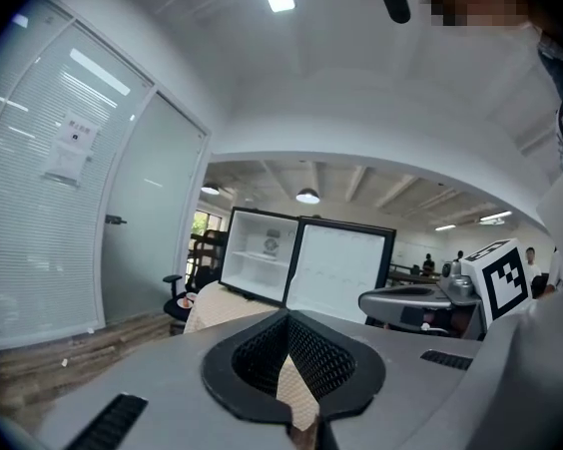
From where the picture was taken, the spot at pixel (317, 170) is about 3.83 metres away.
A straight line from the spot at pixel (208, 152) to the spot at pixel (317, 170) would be 2.79 metres long.
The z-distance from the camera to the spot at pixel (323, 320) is 0.08 metres.
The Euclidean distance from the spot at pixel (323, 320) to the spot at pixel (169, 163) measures 2.00 metres.
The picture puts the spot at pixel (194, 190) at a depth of 1.77 metres.
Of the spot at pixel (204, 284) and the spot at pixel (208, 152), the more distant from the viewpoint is the spot at pixel (208, 152).
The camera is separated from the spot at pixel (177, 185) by 1.58 metres.
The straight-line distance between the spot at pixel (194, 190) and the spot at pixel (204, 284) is 1.18 metres.
